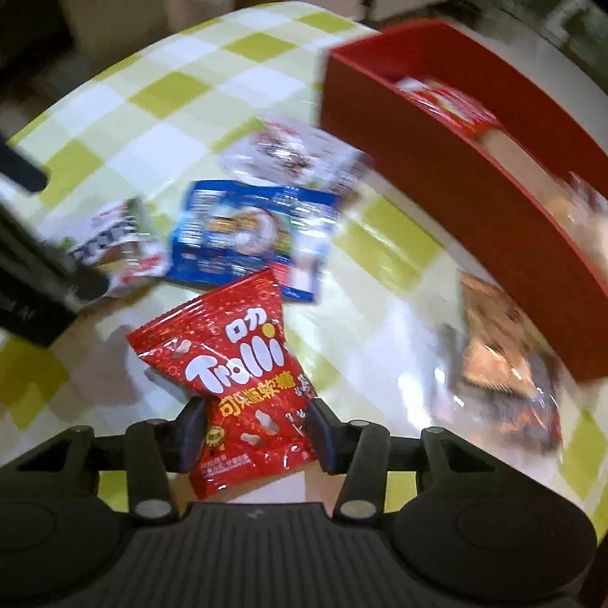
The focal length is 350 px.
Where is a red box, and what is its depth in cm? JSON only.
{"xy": [440, 167], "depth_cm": 16.8}
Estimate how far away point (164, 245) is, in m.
0.200
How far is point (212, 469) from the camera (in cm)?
13.5
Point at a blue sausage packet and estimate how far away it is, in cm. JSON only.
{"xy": [235, 228], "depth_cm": 18.8}
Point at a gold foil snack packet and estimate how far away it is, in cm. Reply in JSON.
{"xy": [495, 362], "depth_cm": 15.6}
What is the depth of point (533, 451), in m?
0.148
